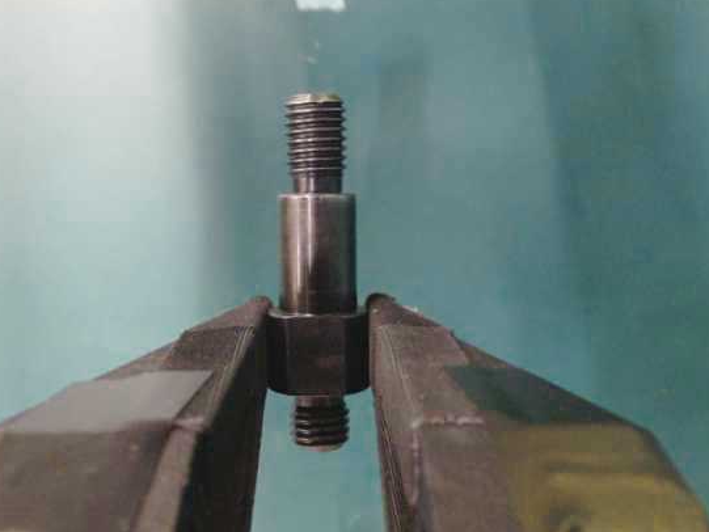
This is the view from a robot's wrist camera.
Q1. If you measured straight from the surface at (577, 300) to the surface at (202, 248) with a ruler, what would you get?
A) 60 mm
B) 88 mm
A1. B

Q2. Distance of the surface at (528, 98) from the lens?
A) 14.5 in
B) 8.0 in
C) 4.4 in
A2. B

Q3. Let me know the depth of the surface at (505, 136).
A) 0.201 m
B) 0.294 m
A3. A

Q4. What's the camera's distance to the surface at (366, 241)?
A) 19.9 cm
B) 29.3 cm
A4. A

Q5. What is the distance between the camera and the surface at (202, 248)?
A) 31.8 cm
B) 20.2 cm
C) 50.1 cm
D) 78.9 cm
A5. B

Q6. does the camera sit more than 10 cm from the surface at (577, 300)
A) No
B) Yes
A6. B

